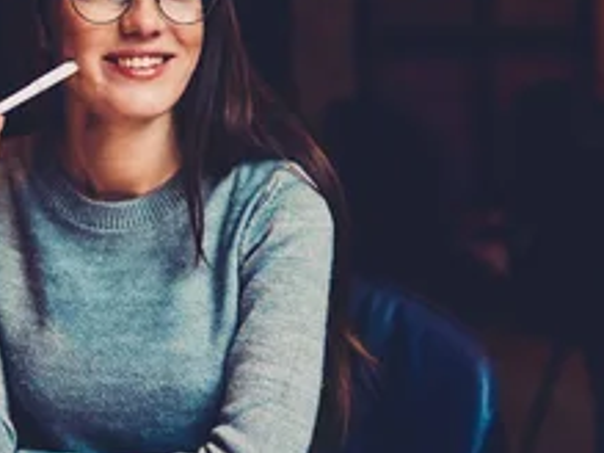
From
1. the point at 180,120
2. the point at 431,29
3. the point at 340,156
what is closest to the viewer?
the point at 180,120

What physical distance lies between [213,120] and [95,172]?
15cm

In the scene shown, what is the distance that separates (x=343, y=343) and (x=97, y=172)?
338mm

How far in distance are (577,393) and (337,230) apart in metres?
3.75

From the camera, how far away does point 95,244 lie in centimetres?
172

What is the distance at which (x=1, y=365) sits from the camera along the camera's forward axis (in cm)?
169

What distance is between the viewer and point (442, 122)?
792cm

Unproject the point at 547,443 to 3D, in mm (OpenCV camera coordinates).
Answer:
(737, 650, 4708)

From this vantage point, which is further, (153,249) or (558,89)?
(558,89)

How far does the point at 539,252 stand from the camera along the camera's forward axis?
440 cm

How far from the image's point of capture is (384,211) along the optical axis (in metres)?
4.91

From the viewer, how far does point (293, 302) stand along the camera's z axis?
162 cm

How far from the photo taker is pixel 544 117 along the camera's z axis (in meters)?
5.62

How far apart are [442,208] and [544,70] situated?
331cm

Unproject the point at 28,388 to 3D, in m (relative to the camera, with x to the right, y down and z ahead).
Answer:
(-0.30, 0.18, 1.69)

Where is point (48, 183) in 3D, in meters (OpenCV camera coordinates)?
(-0.29, -0.05, 1.77)

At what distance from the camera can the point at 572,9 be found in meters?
8.69

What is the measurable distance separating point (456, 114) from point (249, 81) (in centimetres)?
623

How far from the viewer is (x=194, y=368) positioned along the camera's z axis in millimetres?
1644

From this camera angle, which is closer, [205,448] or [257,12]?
[205,448]

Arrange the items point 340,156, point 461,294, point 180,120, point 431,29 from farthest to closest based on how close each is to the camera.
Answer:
point 431,29, point 461,294, point 340,156, point 180,120

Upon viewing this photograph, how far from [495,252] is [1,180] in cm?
602

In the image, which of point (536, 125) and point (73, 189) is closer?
point (73, 189)
